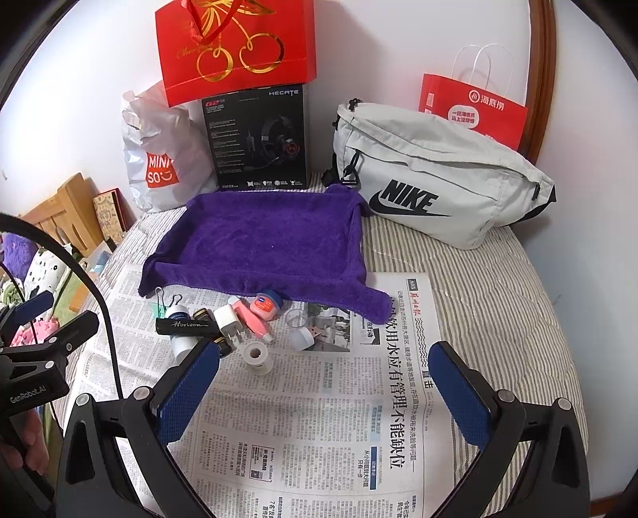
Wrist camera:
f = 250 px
I want to know how far the spot at pixel (240,467) is from the camera.
[A] 7.0 cm [B] 11.1 cm [C] 17.7 cm [D] 4.4 cm
C
From this vantage point, how far off is the spot at pixel (418,258)?
[A] 37.4 cm [B] 12.7 cm [C] 21.8 cm
A
closest to cam between the spot at pixel (406,79) and the spot at pixel (365,451)?
[A] the spot at pixel (365,451) [B] the spot at pixel (406,79)
A
Camera-to-spot at pixel (506,297) range?
[A] 15.7 cm [B] 31.3 cm
B
Tell me the distance from the camera to the spot at pixel (232,83).
[A] 18.8 cm [B] 33.1 cm
B
What's the depth to the spot at pixel (414,398)?
[A] 22.2 cm [B] 6.1 cm [C] 11.6 cm
A
